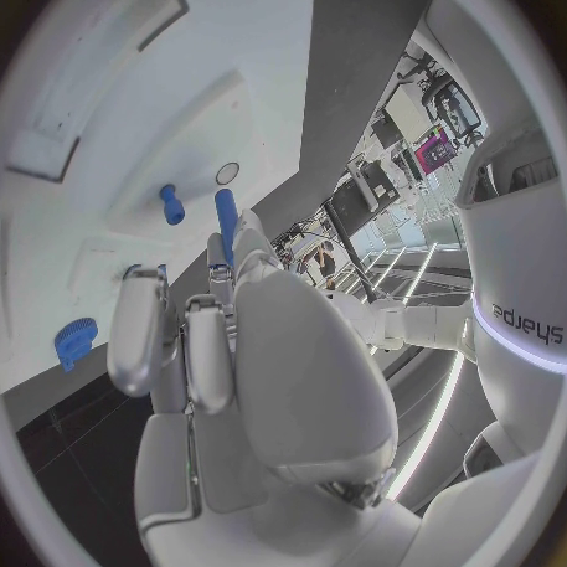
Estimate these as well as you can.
From this vantage point, how far off is the point at <189, 271>?
=> about 0.250 metres
How far back from the lens is the point at <338, 195>?
=> about 1.139 metres
Does the point at <183, 164> fall at a range of less than 0.15 metres from the camera?
=> yes
What is the depth value of the point at <411, 410>?
=> about 1.969 metres
how much further is the point at <200, 237> than the point at <160, 212> from the cam
=> about 0.084 metres
From the camera, how far is the point at <201, 176>?
=> about 0.106 metres
